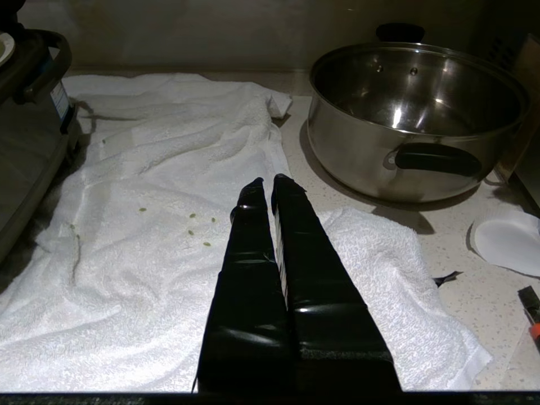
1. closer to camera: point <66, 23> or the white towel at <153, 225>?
white towel at <153, 225>
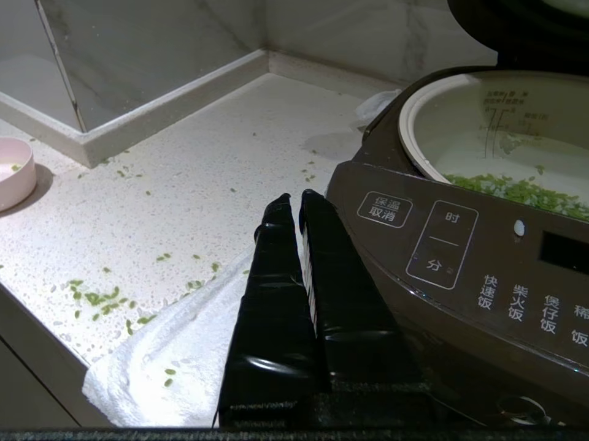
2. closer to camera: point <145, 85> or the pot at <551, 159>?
pot at <551, 159>
